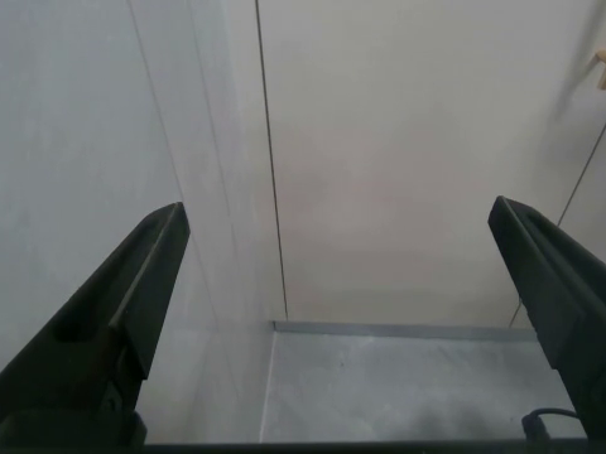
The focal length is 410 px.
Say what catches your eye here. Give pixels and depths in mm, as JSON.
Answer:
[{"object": "pale cabinet panel", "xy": [414, 189], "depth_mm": 541}, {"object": "grey floor", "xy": [388, 377], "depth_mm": 764}]

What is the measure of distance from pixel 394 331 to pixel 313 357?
6.60 inches

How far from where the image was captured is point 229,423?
18.92 inches

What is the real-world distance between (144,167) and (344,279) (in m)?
0.469

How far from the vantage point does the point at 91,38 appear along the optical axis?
185mm

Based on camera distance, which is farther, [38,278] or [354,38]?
[354,38]

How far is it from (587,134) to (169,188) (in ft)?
1.569

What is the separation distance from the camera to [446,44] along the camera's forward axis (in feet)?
1.373

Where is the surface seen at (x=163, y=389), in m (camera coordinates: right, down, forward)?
(-0.099, 0.116, 0.291)

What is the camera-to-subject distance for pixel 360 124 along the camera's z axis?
0.484 metres

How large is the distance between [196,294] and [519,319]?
615 millimetres

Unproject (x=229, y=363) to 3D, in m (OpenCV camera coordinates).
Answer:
(-0.083, 0.154, 0.459)

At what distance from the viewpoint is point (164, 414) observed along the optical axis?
0.967 feet

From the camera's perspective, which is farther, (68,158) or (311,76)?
(311,76)

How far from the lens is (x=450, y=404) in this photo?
730 mm

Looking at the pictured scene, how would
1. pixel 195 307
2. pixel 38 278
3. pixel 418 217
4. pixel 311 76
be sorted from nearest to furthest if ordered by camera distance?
pixel 38 278 < pixel 195 307 < pixel 311 76 < pixel 418 217

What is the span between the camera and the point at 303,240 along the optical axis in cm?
61.1

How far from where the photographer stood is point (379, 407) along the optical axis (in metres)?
0.728
